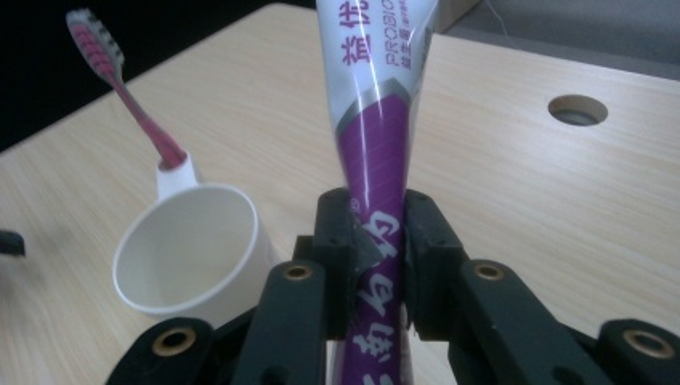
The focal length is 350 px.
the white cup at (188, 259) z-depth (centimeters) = 22.2
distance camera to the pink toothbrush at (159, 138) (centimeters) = 21.1
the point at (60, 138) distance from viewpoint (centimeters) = 45.1
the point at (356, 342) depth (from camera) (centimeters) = 8.2
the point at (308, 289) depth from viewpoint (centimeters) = 6.3
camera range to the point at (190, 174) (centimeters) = 21.5
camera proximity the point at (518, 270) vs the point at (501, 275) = point at (501, 275)
